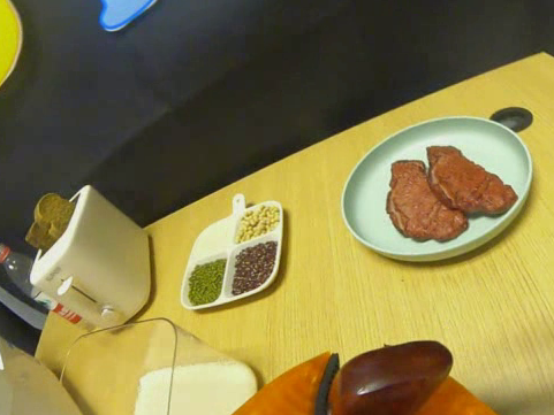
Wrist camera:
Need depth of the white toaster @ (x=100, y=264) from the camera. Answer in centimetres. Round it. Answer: About 44 centimetres from the camera.
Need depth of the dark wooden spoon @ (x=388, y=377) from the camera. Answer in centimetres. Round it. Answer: About 8 centimetres from the camera.
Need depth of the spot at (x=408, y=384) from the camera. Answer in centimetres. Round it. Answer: About 8 centimetres from the camera.
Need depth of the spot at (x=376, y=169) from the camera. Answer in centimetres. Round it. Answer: About 39 centimetres from the camera.
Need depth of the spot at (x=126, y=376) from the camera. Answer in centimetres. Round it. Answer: About 40 centimetres from the camera.
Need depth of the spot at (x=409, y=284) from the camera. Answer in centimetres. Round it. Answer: About 29 centimetres from the camera.
